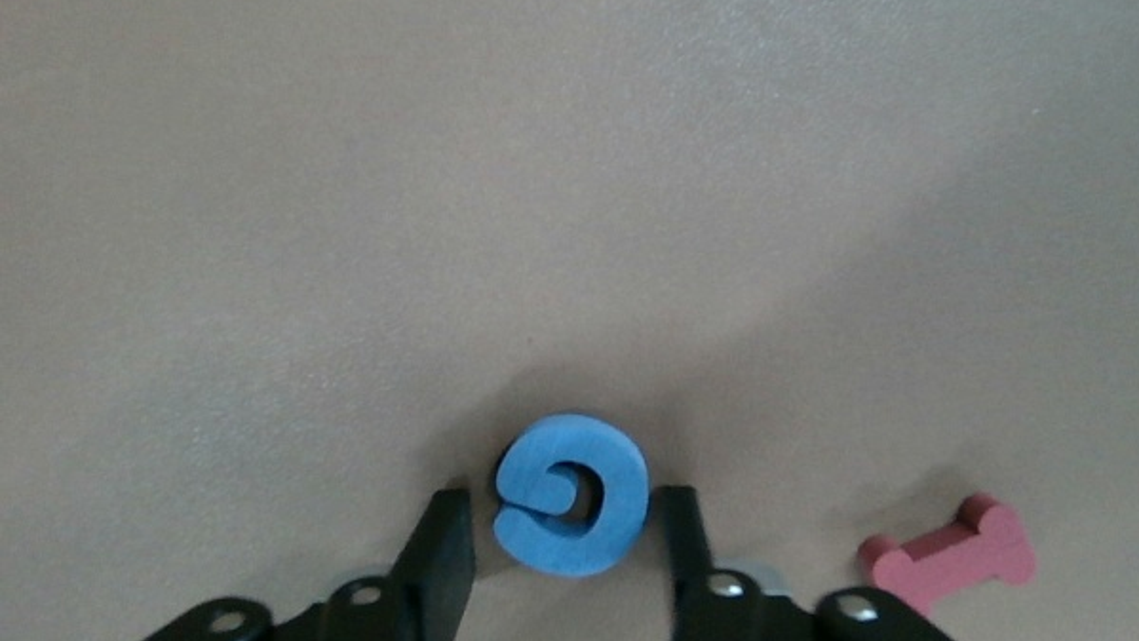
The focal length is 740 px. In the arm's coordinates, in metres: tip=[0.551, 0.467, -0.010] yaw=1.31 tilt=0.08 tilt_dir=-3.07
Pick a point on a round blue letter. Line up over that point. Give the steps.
Round blue letter: at (573, 495)
Going straight down, the gripper lands at: (564, 523)
Error right in the image ~ 0.004 m
Error up in the image ~ 0.011 m
Image right, in the arm's axes = (cos(yaw), sin(yaw)) = (cos(1.31), sin(1.31)) = (0.258, 0.966)
Image up, in the arm's axes = (-sin(yaw), cos(yaw)) = (-0.966, 0.258)
Move = error right * image right + error up * image up = 0.004 * (0.258, 0.966) + 0.011 * (-0.966, 0.258) = (-0.010, 0.007) m
Target = tip + move = (0.551, 0.467) + (-0.010, 0.007) = (0.541, 0.474) m
Distance to move = sqrt((-0.010)**2 + 0.007**2) = 0.012 m
Already lined up (within 0.02 m)? 0.012 < 0.02, so yes
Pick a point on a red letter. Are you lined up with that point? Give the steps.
Red letter: at (951, 548)
Going straight down, the gripper lands at: (564, 523)
Error right in the image ~ 0.081 m
Error up in the image ~ -0.001 m
Image right, in the arm's axes = (cos(yaw), sin(yaw)) = (cos(1.31), sin(1.31)) = (0.258, 0.966)
Image up, in the arm's axes = (-sin(yaw), cos(yaw)) = (-0.966, 0.258)
Move = error right * image right + error up * image up = 0.081 * (0.258, 0.966) + (-0.001) * (-0.966, 0.258) = (0.022, 0.078) m
Target = tip + move = (0.551, 0.467) + (0.022, 0.078) = (0.573, 0.545) m
Distance to move = sqrt(0.022**2 + 0.078**2) = 0.081 m
Lined up (within 0.02 m)? 0.081 >= 0.02, so no
